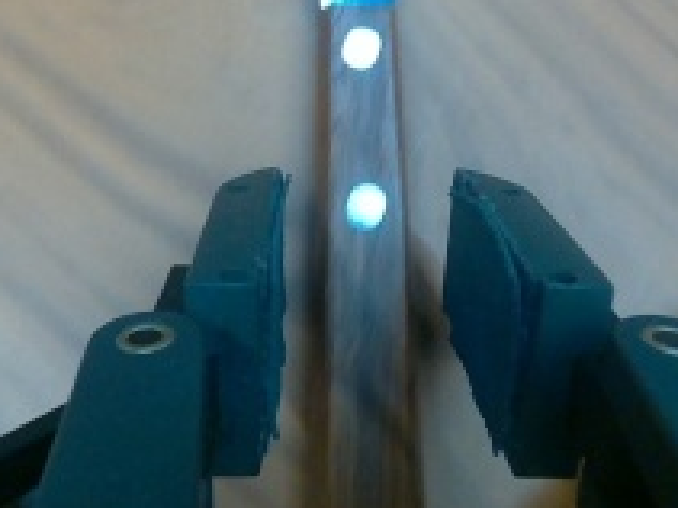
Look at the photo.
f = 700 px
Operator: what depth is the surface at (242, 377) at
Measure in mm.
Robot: 76 millimetres.
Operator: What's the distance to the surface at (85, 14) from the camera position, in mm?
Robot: 119 millimetres.
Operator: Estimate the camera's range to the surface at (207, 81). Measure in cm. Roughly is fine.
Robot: 12 centimetres.
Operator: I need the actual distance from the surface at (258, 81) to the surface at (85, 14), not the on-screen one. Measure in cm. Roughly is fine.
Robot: 3 centimetres.
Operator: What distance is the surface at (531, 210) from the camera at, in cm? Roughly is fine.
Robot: 9 centimetres.
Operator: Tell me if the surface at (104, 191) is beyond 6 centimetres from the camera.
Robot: Yes.
